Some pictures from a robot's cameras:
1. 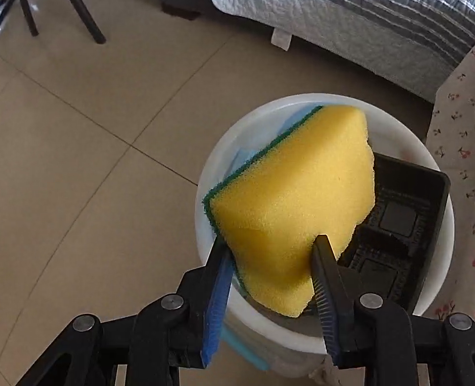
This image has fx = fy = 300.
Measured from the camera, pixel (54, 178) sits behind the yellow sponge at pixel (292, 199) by 46.4 cm.
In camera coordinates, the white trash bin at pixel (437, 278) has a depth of 17.1 cm.
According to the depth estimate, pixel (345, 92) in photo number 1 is 60.8 cm from the camera.
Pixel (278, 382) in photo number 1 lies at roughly 41.6 cm from the camera.
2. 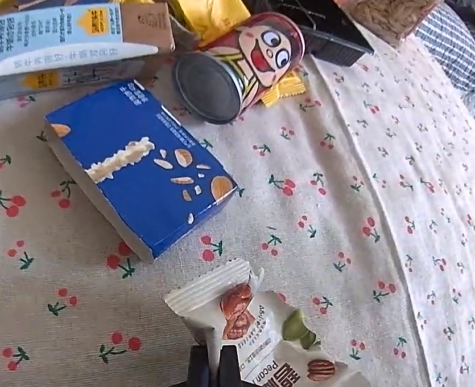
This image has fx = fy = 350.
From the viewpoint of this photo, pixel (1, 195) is 15.1 cm away.
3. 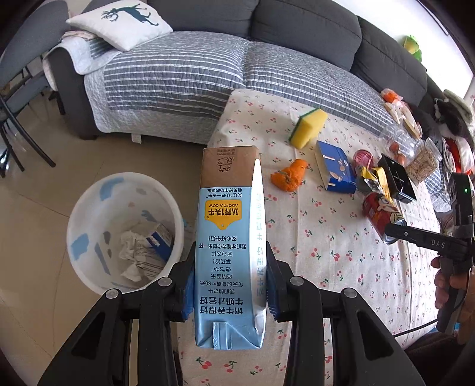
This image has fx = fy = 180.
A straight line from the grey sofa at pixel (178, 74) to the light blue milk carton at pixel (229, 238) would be 49.3 cm long.
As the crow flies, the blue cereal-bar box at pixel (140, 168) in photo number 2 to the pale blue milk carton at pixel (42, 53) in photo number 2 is 8.5 cm.
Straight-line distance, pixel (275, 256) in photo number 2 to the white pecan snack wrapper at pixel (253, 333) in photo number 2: 5.2 cm.
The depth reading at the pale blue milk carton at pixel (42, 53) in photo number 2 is 15.3 cm.
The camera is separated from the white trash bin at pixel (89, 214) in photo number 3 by 23.7 cm.
